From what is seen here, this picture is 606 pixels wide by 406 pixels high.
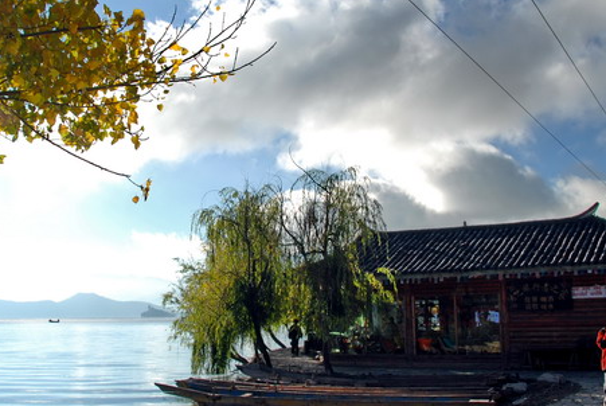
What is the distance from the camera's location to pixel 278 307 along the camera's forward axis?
2519 centimetres

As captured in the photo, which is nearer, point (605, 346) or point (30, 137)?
point (30, 137)

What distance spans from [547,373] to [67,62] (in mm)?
17721

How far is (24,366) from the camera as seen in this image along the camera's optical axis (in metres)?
55.1

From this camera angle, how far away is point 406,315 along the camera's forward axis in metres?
26.5

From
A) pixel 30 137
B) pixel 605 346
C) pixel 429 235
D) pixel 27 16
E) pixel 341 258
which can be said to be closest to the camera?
pixel 27 16

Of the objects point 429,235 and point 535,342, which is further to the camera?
point 429,235

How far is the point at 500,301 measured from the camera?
982 inches

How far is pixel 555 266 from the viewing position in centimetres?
2349

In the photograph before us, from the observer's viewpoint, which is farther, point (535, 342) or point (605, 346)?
point (535, 342)

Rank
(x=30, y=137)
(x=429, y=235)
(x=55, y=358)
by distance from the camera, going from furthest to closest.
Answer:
1. (x=55, y=358)
2. (x=429, y=235)
3. (x=30, y=137)

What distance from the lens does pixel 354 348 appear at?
2734cm

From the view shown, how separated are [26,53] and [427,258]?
2128 cm

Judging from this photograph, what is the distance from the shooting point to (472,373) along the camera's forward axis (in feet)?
73.8

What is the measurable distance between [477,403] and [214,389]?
305 inches

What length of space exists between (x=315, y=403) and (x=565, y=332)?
9822mm

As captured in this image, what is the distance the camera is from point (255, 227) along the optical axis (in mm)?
25008

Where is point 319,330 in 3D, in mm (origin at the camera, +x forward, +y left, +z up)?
(23134, -479, -4035)

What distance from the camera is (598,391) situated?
17714mm

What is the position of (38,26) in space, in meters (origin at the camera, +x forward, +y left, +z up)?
(6.68, 2.54, 1.69)

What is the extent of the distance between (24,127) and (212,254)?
59.5 feet

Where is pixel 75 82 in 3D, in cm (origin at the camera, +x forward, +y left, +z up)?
(695, 225, 119)

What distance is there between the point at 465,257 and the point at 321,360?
6.80 meters
